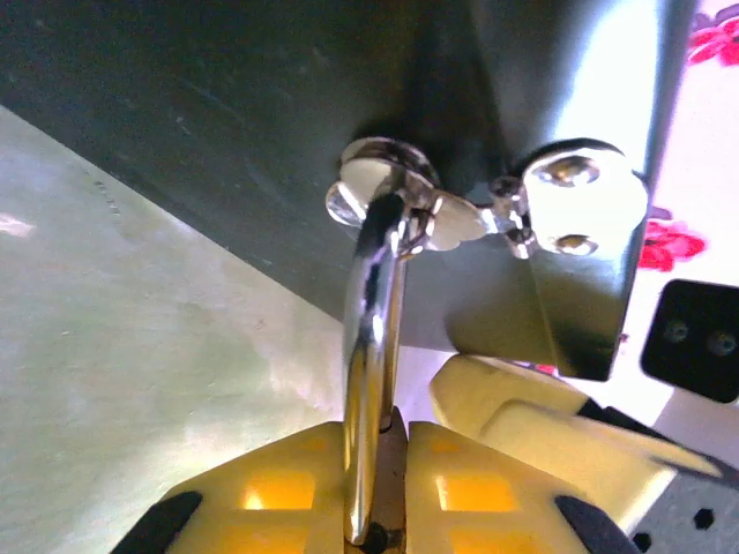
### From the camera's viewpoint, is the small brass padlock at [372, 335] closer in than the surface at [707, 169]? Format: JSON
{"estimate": true}

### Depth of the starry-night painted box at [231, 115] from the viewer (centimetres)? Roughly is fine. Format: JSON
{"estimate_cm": 6}

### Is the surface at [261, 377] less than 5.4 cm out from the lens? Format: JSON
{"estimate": false}

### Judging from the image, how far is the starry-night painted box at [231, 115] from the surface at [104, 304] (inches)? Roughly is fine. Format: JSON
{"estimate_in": 2}

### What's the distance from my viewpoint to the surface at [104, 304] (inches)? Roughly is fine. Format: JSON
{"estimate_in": 3}

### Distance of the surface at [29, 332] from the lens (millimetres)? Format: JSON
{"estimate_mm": 72}

